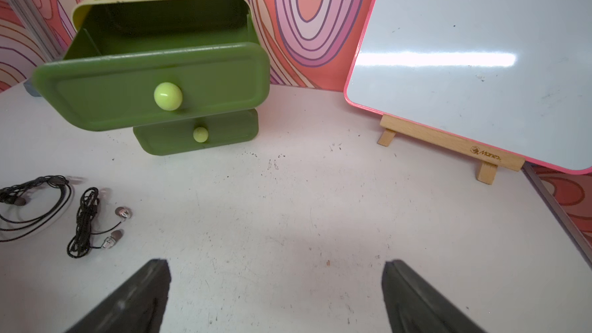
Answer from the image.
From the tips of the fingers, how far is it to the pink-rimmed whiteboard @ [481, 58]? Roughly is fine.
0.42 m.
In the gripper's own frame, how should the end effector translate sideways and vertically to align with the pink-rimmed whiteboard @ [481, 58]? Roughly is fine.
0.30 m to the right, then 0.05 m up.
